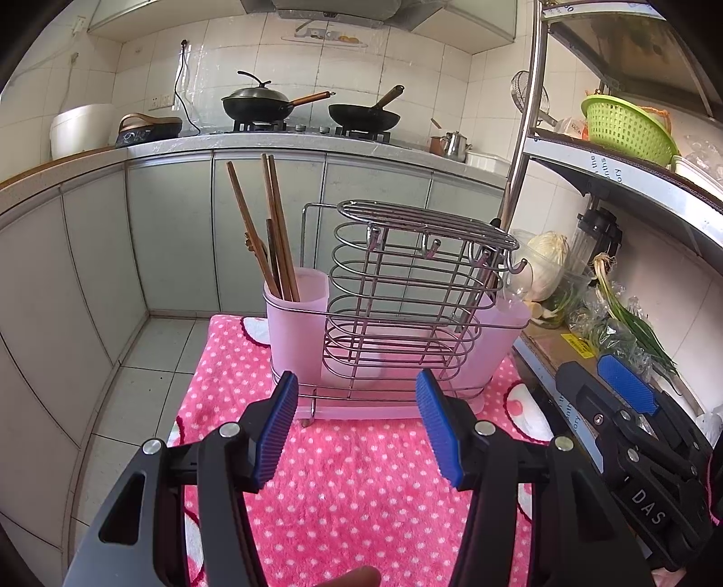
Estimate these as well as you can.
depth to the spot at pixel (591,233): 51.7 centimeters
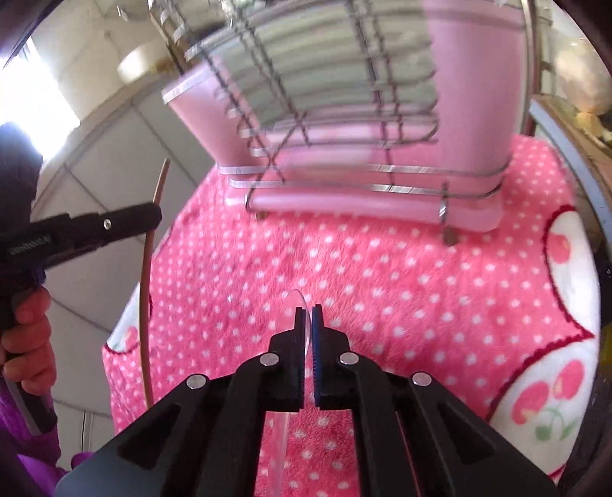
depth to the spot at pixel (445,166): 12.9 centimeters
